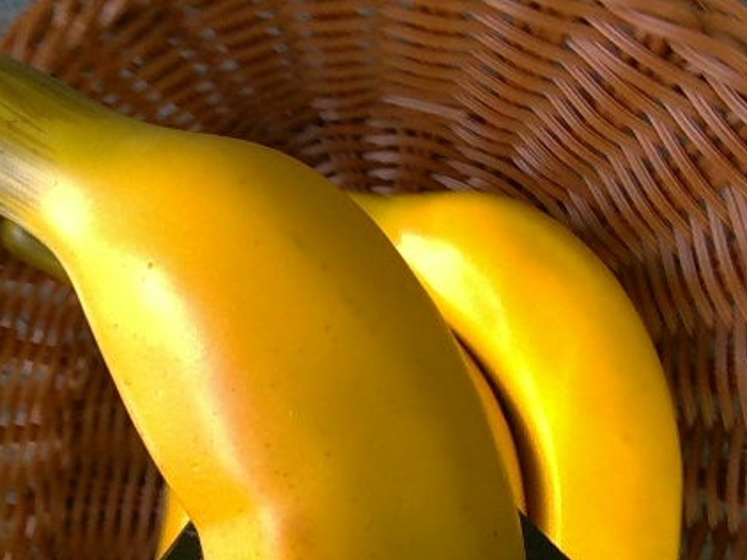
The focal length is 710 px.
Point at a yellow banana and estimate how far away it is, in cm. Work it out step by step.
Location: (540, 311)
Edges: (511, 417), (650, 340)
Size in pixels = sqrt((650 - 511)^2 + (417 - 340)^2) = 159 px
Physical size: about 3.9 cm
Distance from the camera = focal length * physical size / size in pixels = 710 * 3.9 / 159 = 17.4 cm
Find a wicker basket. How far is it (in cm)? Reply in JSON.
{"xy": [553, 70], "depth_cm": 17.1}
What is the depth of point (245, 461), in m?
0.069
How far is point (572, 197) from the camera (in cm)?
19.7
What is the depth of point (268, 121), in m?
0.201
